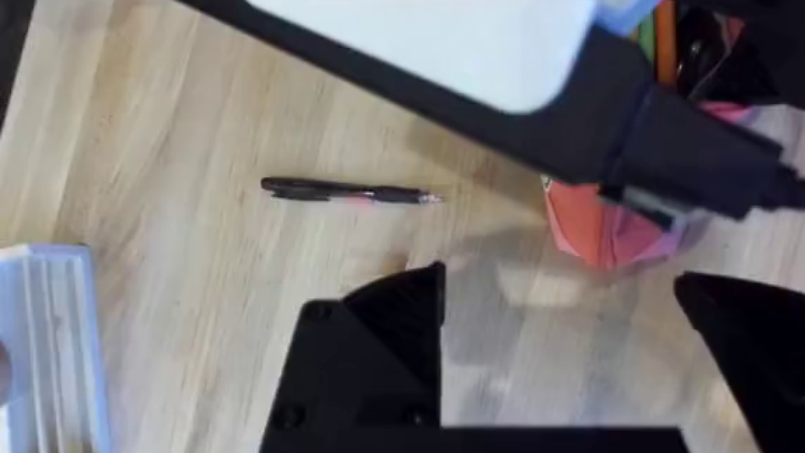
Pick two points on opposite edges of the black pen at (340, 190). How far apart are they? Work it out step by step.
Actual span ≈ 13.3 cm
Endpoints: (262, 188), (432, 193)
Span in the image = √((432 - 262)² + (193 - 188)²) = 170 px
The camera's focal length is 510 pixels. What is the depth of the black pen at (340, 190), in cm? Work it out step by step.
Distance = focal length × actual span / span in the image = 510 × 13.3 / 170 = 39.9 cm
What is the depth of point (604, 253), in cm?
29.7
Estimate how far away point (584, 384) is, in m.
0.339
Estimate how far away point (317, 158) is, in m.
0.394
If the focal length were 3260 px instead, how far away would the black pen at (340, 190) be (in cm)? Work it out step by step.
Distance = focal length × actual span / span in the image = 3260 × 13.3 / 170 = 255.0 cm
